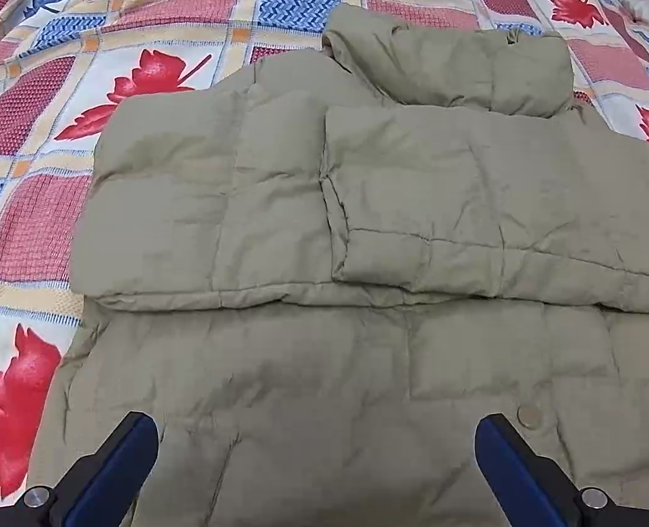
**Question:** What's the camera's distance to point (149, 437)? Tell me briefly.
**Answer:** About 9.4 cm.

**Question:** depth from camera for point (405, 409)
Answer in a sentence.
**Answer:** Its depth is about 17.6 cm.

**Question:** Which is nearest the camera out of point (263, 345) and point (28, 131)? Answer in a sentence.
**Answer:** That would be point (263, 345).

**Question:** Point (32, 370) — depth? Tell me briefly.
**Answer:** Estimated at 19.3 cm.

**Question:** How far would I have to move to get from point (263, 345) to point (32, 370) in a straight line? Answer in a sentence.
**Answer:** My estimate is 16.3 cm.

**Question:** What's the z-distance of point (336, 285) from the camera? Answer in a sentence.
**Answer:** Its depth is about 20.6 cm.

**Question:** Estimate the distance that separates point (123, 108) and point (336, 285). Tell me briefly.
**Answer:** Estimated: 21.1 cm.

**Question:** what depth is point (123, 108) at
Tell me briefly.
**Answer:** Depth: 25.1 cm.

